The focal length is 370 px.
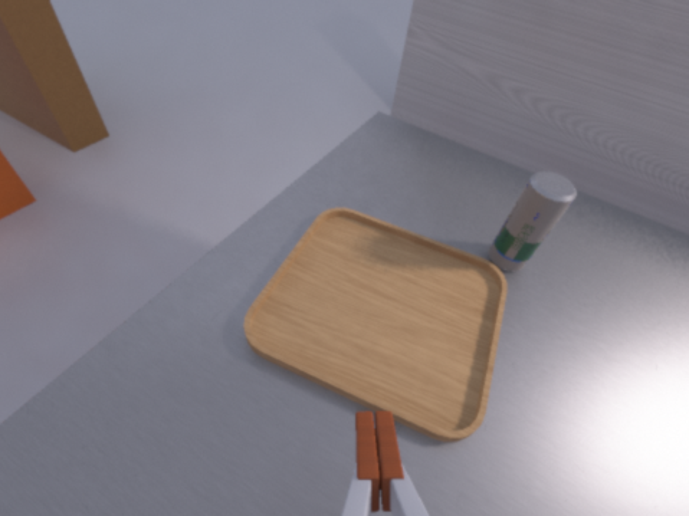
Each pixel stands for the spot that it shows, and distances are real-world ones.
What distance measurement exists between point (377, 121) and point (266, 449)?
23.91 inches

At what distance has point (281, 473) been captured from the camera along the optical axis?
0.325 meters

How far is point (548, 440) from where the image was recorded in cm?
36.2

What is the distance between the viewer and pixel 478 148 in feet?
2.594

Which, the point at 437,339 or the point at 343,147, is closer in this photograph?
the point at 437,339

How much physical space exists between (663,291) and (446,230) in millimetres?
311

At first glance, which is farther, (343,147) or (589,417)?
(343,147)

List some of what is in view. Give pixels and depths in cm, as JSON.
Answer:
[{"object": "can", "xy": [531, 220], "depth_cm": 43.1}, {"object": "tray", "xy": [386, 321], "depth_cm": 43.1}]

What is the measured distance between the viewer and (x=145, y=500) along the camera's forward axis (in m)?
0.305

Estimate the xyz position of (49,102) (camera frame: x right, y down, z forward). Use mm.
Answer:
(-1352, -718, 1727)

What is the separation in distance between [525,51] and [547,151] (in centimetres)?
19.3

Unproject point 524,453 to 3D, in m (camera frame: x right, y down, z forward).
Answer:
(0.176, 0.189, 0.352)

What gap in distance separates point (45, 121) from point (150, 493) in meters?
2.218

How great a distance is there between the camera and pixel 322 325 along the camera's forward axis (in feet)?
1.377

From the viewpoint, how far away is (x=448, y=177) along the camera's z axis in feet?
2.063

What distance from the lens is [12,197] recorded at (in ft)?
5.235

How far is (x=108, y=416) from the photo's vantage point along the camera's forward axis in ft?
1.127
